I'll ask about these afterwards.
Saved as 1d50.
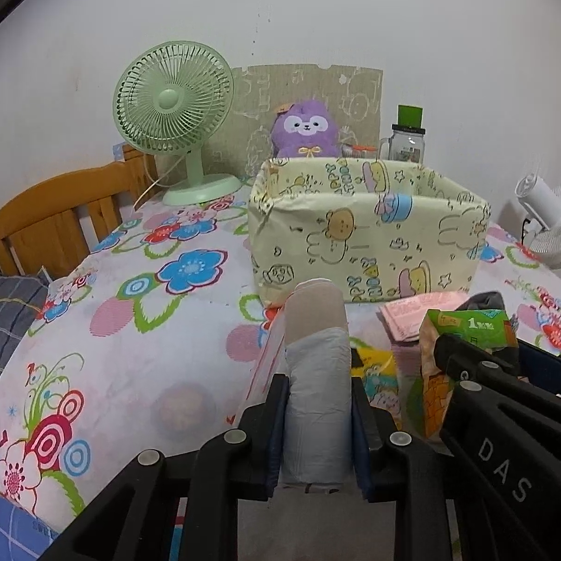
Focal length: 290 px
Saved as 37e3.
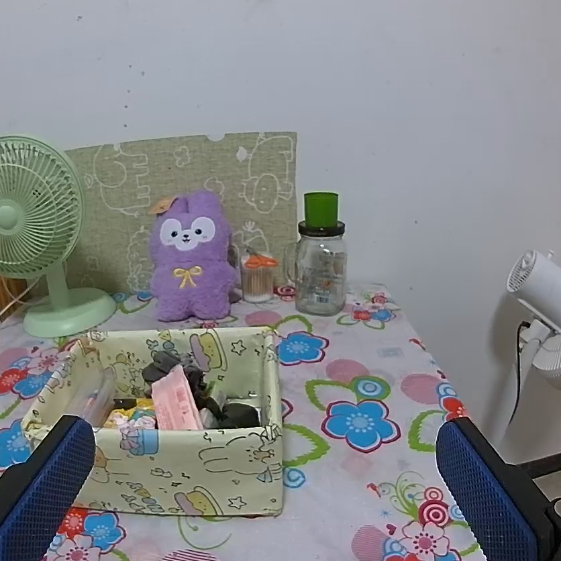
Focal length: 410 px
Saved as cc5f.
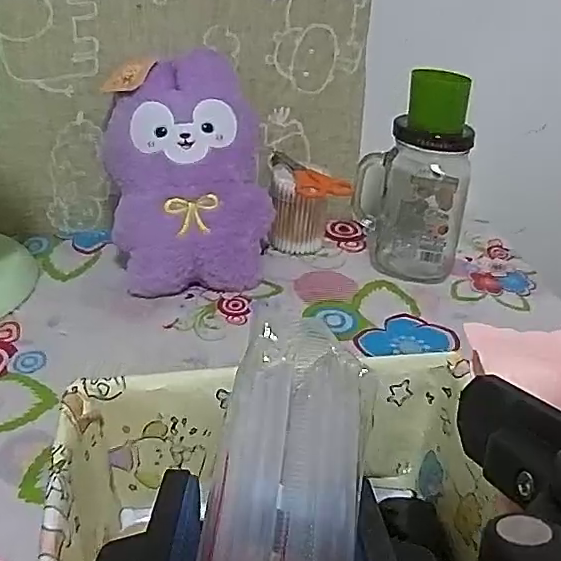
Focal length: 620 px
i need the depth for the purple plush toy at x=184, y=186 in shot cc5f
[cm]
about 48.9 centimetres

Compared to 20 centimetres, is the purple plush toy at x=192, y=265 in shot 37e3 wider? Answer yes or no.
no

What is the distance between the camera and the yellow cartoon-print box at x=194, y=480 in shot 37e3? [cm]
about 27.9 centimetres

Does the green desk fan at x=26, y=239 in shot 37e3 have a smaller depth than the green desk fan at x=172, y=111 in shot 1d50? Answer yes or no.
no

